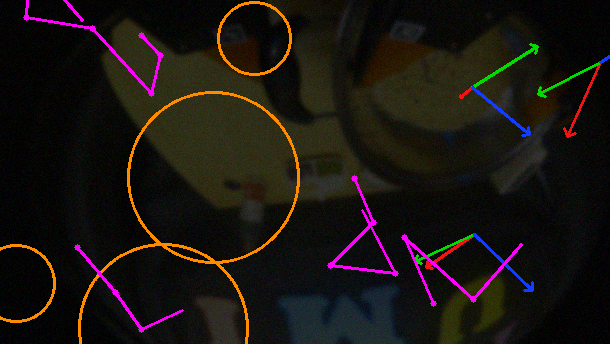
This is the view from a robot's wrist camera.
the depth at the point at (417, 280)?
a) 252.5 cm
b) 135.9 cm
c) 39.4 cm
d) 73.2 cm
c
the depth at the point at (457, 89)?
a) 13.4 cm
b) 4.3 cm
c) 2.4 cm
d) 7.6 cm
a
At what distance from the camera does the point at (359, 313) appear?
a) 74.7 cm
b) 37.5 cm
b
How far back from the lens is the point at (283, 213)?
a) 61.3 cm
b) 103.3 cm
a
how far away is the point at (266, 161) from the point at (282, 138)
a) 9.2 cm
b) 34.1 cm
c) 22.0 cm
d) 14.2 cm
a
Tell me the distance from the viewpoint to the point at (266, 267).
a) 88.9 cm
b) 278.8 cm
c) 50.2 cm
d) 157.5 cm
c
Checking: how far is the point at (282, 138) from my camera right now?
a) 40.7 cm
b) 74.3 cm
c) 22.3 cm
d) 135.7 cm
a
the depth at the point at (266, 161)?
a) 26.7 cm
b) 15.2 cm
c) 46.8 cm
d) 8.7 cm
c
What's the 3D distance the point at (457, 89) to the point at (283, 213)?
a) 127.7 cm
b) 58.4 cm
b
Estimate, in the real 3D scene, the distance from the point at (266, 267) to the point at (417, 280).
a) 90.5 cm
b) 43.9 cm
b
